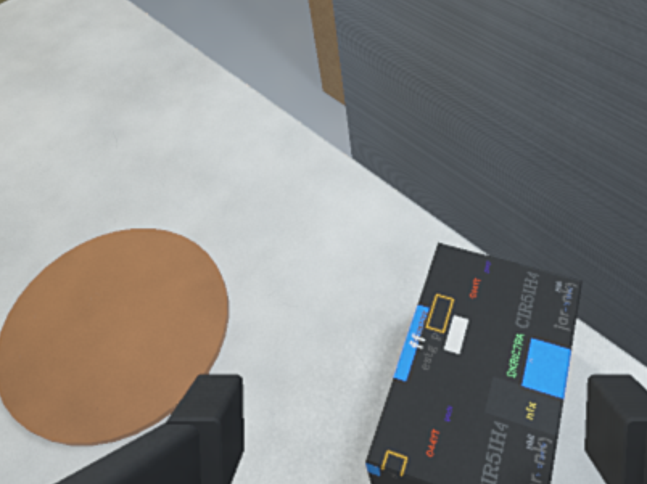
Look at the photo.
How far vertically does point (4,211) sit from the gripper's forward line, in the gripper's own frame?
up by 0.024 meters
Left of the end effector or right of it, where's the box @ (478,396)?
right
The coaster @ (111,336) closer than 0.07 meters to the fingertips? (Y/N)
N
Need to know: does aligning with point (4,211) require a leftward move of the jaws? (Y/N)
Y
